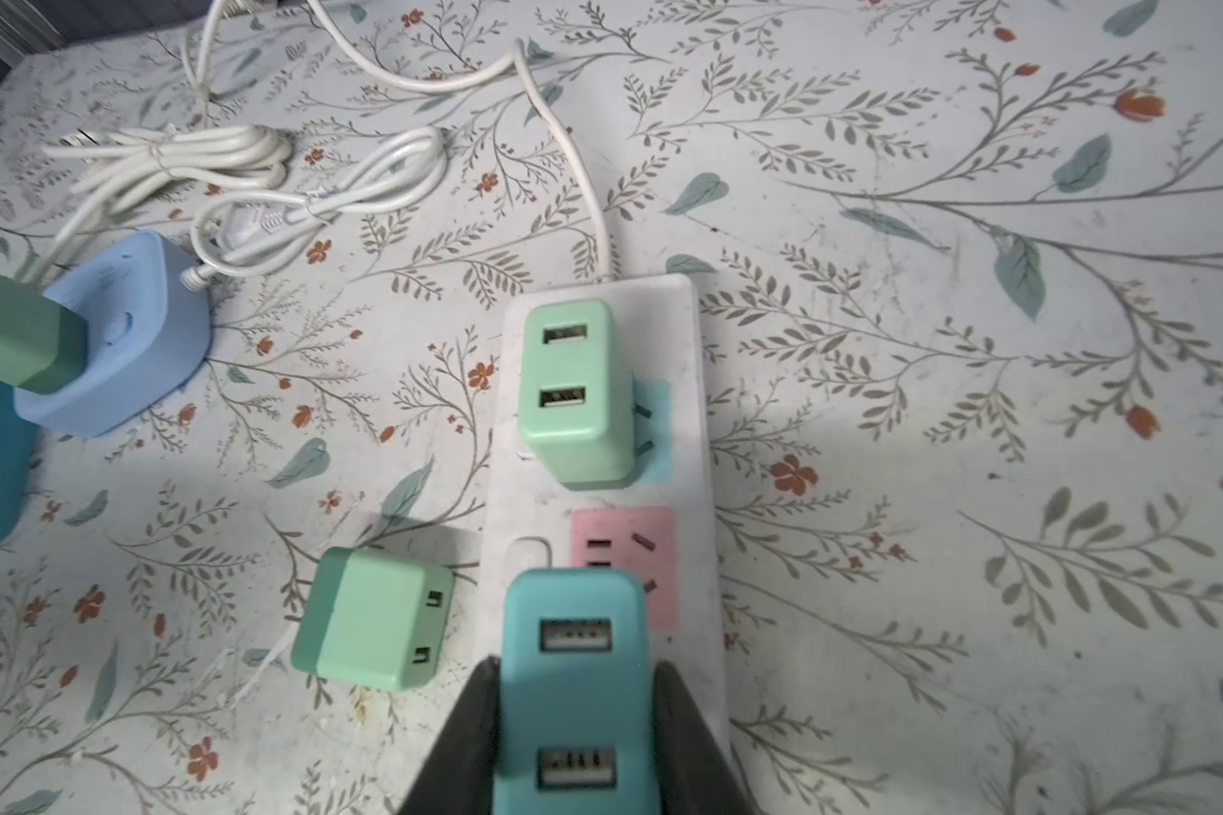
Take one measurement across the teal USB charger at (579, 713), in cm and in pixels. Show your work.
Physical size ≈ 2.5 cm
Edges: (500, 713), (653, 713)
Size in pixels = 653 - 500 = 153 px
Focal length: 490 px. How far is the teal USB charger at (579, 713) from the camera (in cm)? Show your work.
Distance = focal length × physical size / size in pixels = 490 × 2.5 / 153 = 8.0 cm
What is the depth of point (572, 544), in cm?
16.0
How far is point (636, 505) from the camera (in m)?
0.160
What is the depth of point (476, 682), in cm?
8.6
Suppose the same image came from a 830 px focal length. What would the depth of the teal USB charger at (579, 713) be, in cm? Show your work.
Distance = focal length × physical size / size in pixels = 830 × 2.5 / 153 = 13.6 cm
